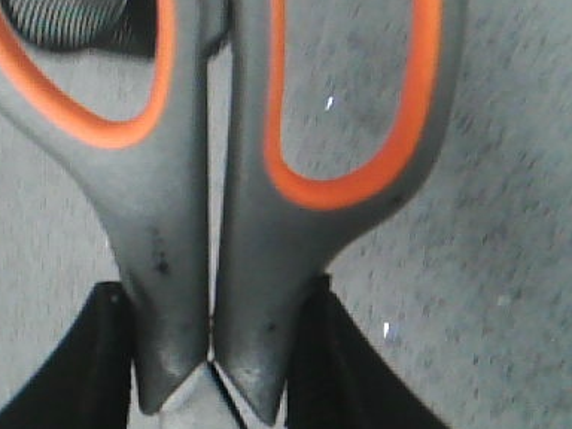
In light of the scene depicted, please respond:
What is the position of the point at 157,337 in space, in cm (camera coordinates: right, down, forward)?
(-1.9, 1.8, 11.0)

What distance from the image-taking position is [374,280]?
1.164ft

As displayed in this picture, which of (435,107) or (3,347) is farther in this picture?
(3,347)

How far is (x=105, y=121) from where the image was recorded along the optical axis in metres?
0.100

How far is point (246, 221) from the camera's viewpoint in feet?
0.343

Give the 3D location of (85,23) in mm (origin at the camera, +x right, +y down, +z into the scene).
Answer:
(-88, -84, 310)

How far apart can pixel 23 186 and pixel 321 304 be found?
1.277 ft

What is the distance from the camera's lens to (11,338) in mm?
468

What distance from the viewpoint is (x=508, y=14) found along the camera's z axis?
0.319m

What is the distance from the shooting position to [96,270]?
0.433 metres

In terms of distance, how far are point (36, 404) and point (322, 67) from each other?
0.299 metres

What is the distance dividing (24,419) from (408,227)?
0.282 metres

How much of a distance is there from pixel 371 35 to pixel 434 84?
0.865 feet

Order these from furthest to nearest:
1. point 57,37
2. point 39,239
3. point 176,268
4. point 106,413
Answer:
point 39,239 > point 57,37 > point 176,268 > point 106,413

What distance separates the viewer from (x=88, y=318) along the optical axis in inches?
3.90

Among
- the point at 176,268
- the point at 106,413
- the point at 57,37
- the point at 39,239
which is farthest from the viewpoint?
the point at 39,239

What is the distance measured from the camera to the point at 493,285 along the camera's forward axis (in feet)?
1.085

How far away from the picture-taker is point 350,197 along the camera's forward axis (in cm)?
10.1

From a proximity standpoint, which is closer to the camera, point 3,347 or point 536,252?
point 536,252

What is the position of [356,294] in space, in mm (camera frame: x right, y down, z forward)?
(33, 37, 359)

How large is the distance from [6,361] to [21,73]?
41.5 cm

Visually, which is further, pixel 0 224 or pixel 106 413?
pixel 0 224
